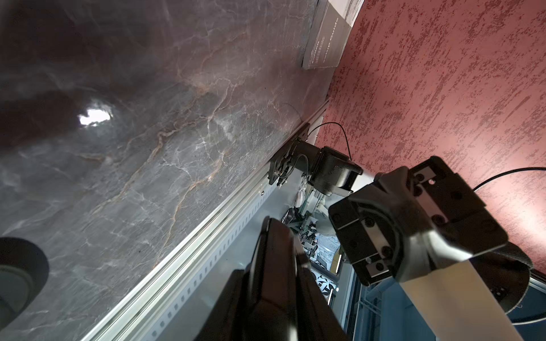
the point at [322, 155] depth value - 39.9 centimeters.
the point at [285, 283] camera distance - 6.6 centimeters.
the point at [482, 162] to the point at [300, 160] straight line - 55.5 centimeters.
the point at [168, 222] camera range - 18.0 centimeters.
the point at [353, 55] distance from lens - 57.2 centimeters.
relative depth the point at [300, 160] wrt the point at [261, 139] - 12.4 centimeters.
